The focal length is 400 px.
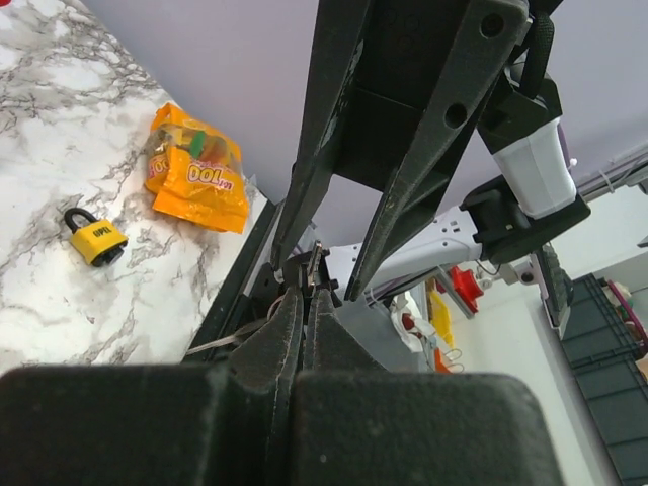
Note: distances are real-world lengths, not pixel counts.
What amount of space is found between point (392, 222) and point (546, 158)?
279 mm

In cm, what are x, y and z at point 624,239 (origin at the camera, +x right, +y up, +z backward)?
(181.3, 5.1, -239.0)

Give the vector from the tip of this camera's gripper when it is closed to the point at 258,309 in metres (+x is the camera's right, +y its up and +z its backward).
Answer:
(-0.095, -0.073, -0.444)

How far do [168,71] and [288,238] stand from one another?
676 mm

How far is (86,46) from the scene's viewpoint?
22.77 inches

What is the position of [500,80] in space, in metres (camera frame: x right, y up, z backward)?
(0.109, 0.105, -0.247)

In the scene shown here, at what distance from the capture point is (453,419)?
31 mm

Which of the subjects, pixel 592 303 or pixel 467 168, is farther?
pixel 592 303

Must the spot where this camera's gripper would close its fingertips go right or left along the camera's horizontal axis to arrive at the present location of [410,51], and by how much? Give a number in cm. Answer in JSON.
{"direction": "right", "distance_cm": 4.0}

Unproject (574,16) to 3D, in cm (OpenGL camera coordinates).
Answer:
(36.7, 34.2, -58.0)

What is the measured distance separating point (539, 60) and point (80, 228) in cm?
44.0

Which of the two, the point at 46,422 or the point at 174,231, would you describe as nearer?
the point at 46,422

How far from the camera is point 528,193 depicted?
409 millimetres

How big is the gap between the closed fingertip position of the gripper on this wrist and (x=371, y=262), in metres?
0.027

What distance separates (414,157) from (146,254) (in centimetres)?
43.2

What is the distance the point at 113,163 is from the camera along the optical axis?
1.707 feet

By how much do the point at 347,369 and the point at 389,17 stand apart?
0.137 m

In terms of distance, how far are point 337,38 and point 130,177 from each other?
0.466 meters

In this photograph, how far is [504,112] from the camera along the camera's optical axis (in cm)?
26.6

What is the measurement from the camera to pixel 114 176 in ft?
1.673

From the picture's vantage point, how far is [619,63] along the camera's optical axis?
0.611 metres

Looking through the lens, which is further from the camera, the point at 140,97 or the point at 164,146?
the point at 140,97

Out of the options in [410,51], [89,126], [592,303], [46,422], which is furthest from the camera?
[592,303]

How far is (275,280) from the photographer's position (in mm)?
660

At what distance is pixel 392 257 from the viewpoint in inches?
19.46

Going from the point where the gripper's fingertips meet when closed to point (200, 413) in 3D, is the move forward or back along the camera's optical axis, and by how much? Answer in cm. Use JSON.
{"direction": "back", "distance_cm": 11.8}

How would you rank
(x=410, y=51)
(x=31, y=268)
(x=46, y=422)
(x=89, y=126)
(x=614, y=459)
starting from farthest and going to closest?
(x=614, y=459) → (x=89, y=126) → (x=31, y=268) → (x=410, y=51) → (x=46, y=422)
